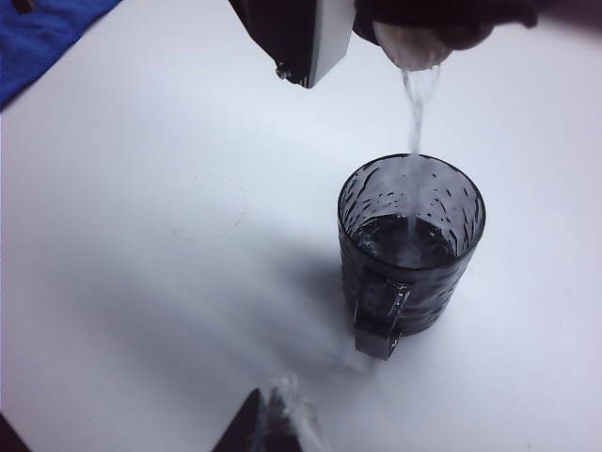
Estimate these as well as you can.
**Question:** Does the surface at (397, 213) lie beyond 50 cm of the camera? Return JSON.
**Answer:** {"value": false}

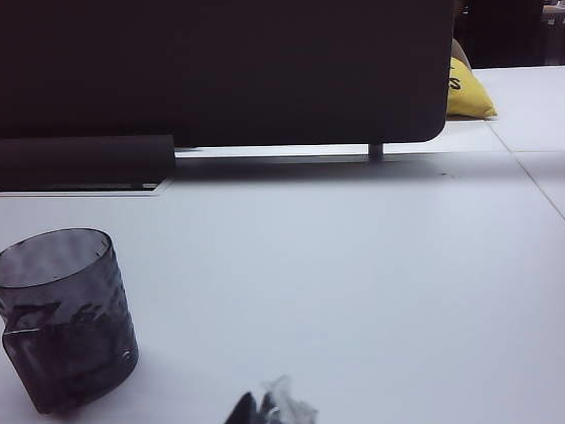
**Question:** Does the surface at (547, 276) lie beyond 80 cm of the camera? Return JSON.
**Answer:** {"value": false}

